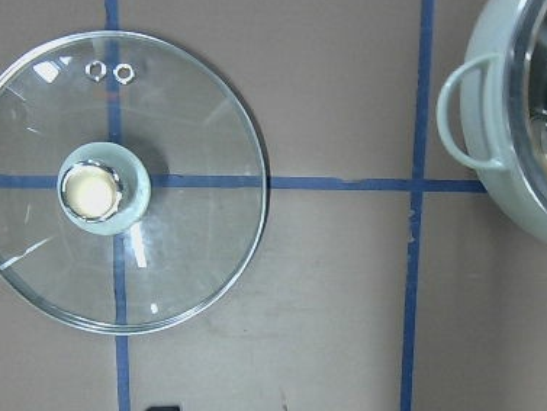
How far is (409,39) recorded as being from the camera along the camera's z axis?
517mm

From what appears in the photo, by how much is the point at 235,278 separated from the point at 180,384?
104mm

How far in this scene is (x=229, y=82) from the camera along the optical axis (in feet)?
1.749

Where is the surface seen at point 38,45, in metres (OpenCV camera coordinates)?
(-0.176, -0.120, 0.542)

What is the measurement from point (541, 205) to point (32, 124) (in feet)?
1.257

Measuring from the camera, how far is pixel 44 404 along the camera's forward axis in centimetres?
57.7

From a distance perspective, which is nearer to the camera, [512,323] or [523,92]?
[523,92]

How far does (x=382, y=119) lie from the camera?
526 millimetres

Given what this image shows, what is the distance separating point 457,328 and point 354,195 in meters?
0.139

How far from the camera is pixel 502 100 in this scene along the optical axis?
0.388 meters

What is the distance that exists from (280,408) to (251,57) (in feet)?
0.935

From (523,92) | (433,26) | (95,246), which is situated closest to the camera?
(523,92)

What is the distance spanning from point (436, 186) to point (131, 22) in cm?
26.3

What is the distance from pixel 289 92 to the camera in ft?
1.738

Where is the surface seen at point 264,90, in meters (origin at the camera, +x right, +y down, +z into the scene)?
(-0.006, -0.087, 0.531)

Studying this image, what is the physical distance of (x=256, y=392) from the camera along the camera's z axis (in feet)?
1.843

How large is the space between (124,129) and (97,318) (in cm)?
15.4

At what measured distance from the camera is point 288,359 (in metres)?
0.556

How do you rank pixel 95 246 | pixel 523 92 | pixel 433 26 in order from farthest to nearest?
pixel 95 246 → pixel 433 26 → pixel 523 92

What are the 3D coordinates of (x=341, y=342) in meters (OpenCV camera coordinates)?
(0.056, 0.112, 0.550)

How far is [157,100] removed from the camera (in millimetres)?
539
